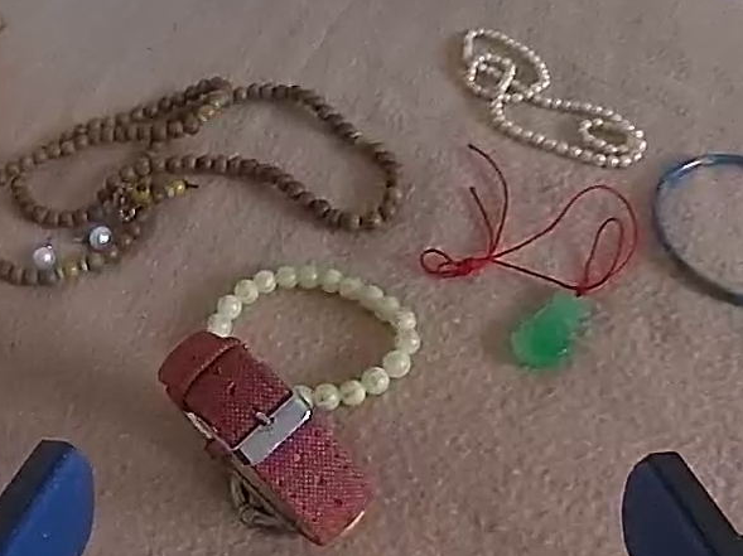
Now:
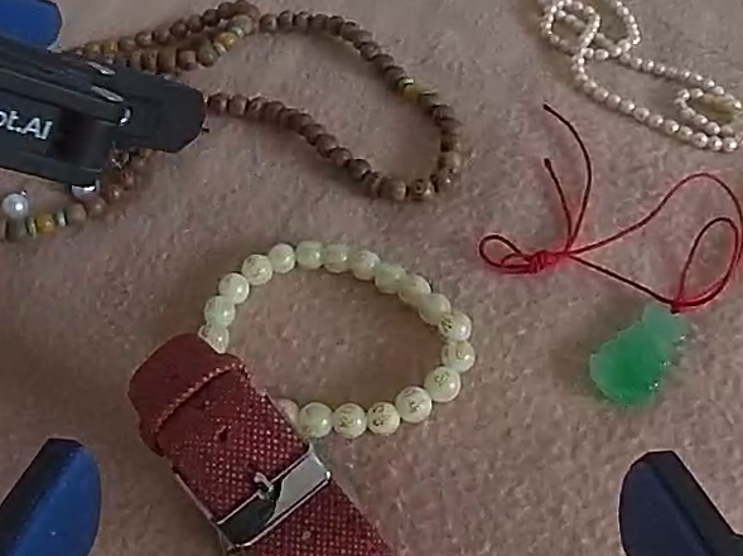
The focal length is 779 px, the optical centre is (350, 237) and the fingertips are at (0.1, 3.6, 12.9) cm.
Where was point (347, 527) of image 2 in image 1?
[326, 450]
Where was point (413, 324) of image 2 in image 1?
[371, 322]
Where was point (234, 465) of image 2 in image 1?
[241, 409]
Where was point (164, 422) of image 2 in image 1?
[189, 387]
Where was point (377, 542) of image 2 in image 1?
[348, 461]
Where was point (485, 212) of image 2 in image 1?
[423, 232]
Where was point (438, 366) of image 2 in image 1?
[392, 350]
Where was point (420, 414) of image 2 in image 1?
[381, 387]
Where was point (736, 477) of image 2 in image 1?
[636, 416]
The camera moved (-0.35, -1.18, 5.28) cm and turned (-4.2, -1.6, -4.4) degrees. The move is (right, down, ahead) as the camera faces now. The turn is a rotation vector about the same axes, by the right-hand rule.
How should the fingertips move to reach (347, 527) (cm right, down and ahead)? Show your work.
In image 1: (326, 450)
Lens distortion: small
Corrected for the turn = (326, 450) rotated by (4.2, 1.6, 4.4) degrees = (334, 388)
Parallax in y = 388 - 527 = -139 px
Pixels from centre = 388 - 237 = 151 px
Depth = (focal length * move down - pixels from centre * move ahead) / parallax = (779 * (-1.18) - 151 * 5.28) / (-139) = (-919.22 - 797.28) / (-139) = -1716.5 / (-139) = 12.3 cm
Right of the camera: about 0.0 cm
Down from the camera: about 4.9 cm
From the fingertips = (right, down, depth) - fingertips = (0.0, 4.9, 12.3) - (0.1, 3.6, 12.9) = (-0.1, 1.3, -0.6) cm
Between the fingers? maybe
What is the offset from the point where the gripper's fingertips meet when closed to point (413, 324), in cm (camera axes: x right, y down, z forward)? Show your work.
In image 1: (371, 322)
Lens distortion: small
Corrected for the turn = (371, 322) rotated by (4.2, 1.6, 4.4) degrees = (388, 267)
Parallax in y = 267 - 324 = -57 px
Pixels from centre = 267 - 237 = 30 px
Depth = (focal length * move down - pixels from centre * move ahead) / parallax = (779 * (-1.18) - 30 * 5.28) / (-57) = (-919.22 - 158.4) / (-57) = -1077.62 / (-57) = 18.9 cm
Right of the camera = (x - centre x) * depth / focal length = (413 - 350) * 18.9 / 779 = 1.5 cm
Down from the camera = (y - centre y) * depth / focal length = (324 - 237) * 18.9 / 779 = 2.1 cm
From the fingertips = (right, down, depth) - fingertips = (1.5, 2.1, 18.9) - (0.1, 3.6, 12.9) = (1.4, -1.5, 6.0) cm
Between the fingers? no
